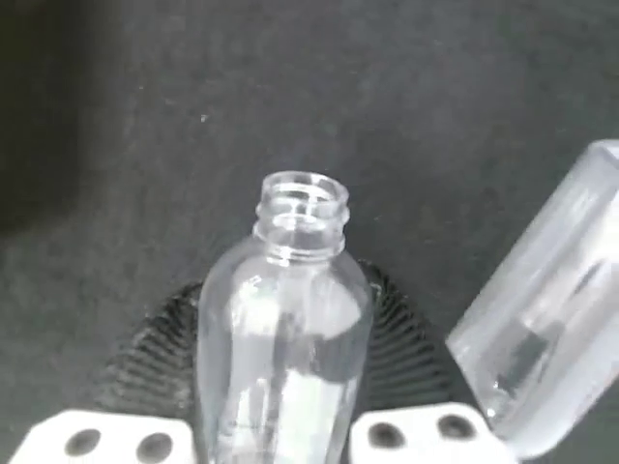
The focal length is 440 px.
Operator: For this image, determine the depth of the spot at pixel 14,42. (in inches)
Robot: 4.6 inches
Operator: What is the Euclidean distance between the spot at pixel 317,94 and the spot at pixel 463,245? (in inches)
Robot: 2.7 inches
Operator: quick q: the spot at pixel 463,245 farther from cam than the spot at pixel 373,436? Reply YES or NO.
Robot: YES
